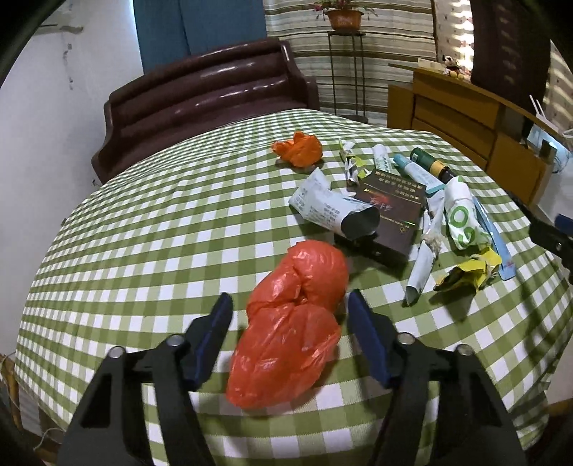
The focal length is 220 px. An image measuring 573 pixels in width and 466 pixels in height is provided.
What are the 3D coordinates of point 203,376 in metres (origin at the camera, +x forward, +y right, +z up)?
(0.065, -0.032, -0.050)

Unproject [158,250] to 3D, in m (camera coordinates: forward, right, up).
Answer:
(0.191, -0.131, -0.009)

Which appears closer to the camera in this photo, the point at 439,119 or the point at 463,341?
the point at 463,341

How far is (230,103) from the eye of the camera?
61.69 inches

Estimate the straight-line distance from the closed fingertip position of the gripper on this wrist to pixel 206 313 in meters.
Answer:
0.062

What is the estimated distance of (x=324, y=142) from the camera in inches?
11.20

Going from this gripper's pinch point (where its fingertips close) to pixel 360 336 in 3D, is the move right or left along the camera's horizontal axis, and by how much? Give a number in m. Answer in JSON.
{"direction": "right", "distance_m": 0.033}

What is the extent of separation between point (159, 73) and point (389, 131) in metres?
2.042

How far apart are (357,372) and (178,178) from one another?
32.3cm

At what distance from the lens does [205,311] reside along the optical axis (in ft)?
0.470

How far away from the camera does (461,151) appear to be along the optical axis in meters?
0.952

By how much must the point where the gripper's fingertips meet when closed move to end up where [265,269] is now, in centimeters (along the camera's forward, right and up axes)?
(3.2, -1.8, 1.4)

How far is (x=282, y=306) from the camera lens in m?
0.101

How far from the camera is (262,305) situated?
0.338 ft

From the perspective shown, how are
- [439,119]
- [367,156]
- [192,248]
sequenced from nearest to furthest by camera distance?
[192,248], [367,156], [439,119]

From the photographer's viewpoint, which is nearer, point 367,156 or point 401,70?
point 367,156

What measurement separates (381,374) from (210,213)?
207 millimetres

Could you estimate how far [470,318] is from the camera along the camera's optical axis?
108 millimetres

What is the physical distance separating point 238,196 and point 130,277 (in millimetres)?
144

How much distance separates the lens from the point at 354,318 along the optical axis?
104 mm

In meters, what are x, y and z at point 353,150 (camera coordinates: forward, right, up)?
(0.270, 0.085, 0.122)

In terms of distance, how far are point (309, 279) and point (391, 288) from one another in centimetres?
6.8

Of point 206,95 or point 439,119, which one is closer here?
point 439,119

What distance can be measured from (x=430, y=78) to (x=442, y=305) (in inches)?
59.07

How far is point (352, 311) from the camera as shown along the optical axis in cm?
10.7

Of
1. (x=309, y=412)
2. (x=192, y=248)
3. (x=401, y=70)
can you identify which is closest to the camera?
(x=309, y=412)

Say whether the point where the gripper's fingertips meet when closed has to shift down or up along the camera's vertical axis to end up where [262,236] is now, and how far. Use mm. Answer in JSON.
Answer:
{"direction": "up", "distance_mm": 39}
